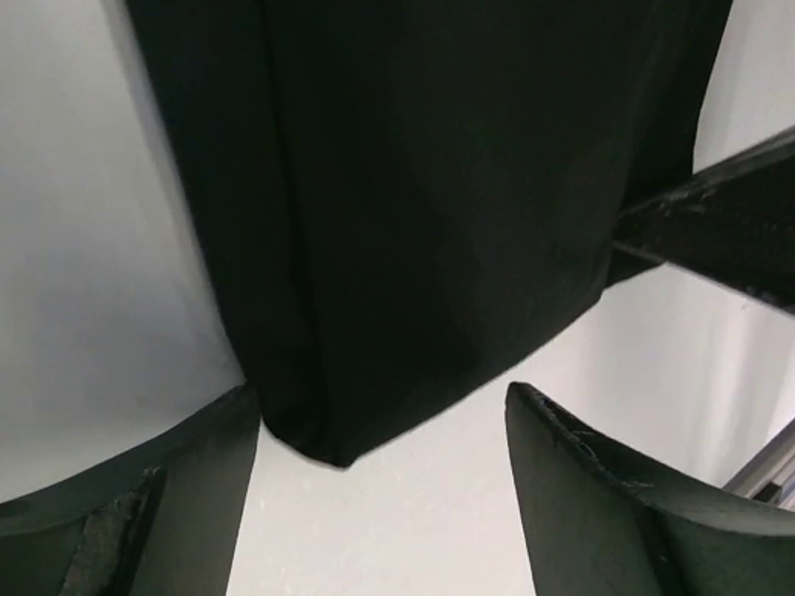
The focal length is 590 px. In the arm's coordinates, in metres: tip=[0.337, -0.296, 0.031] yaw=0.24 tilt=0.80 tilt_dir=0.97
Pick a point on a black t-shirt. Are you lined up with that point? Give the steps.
Black t-shirt: pixel (410, 185)
Spot straight below the gripper: (362, 380)
Gap right in the picture: about 0.013 m
Gap up in the picture: about 0.049 m
Picture right, in the arm's axes = (cos(yaw), sin(yaw)) = (cos(0.24), sin(0.24)) = (0.971, 0.238)
Picture up, in the arm's axes = (-sin(yaw), cos(yaw)) = (-0.238, 0.971)
Move = gap right * picture right + gap up * picture up = 0.013 * (0.971, 0.238) + 0.049 * (-0.238, 0.971) = (0.001, 0.051) m
Target = tip + move = (0.337, -0.296) + (0.001, 0.051) = (0.338, -0.245) m
Distance to move = sqrt(0.001^2 + 0.051^2) = 0.051 m
Lined up (within 0.02 m)? 0.051 >= 0.02, so no
